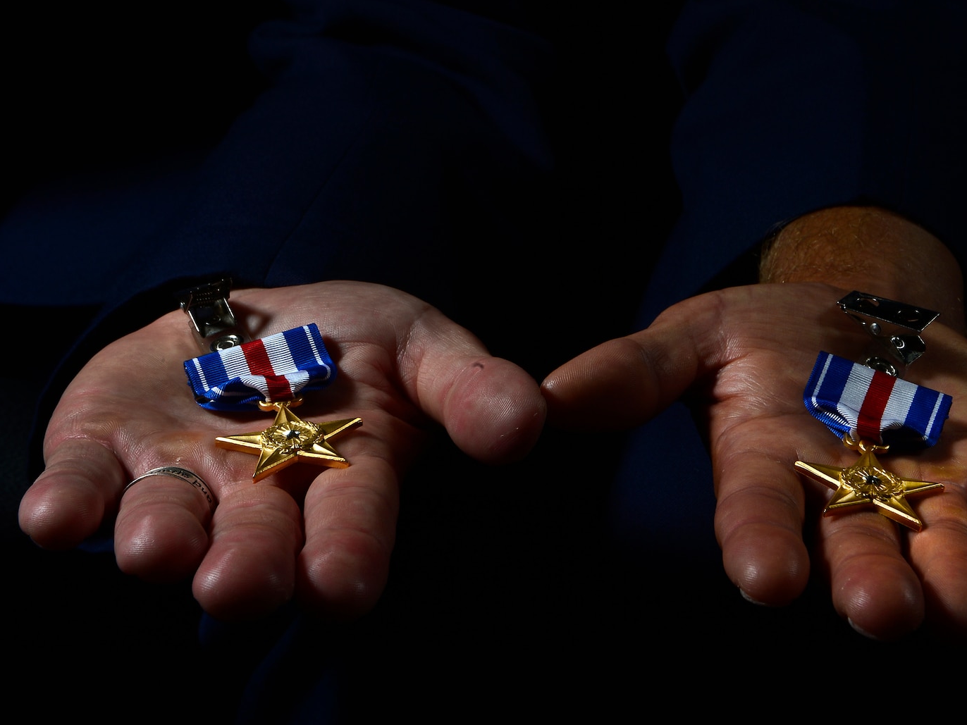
Input: Am I right that the military medal at pixel (876, 410) is wider than 2 centimeters?
Options: No | Yes
Output: Yes
Input: Before I go further, how long is the silver ring?
Options: 3 centimeters | 2 centimeters | 4 centimeters | 6 centimeters
Output: 2 centimeters
Input: Can you estimate how long the star-shaped medal at pixel (291, 442) is?
Options: 2 centimeters | 4 centimeters
Output: 4 centimeters
Input: Checking: how far is the military medal at pixel (876, 410) from my camera right now?
Options: 26 centimeters | 55 centimeters
Output: 26 centimeters
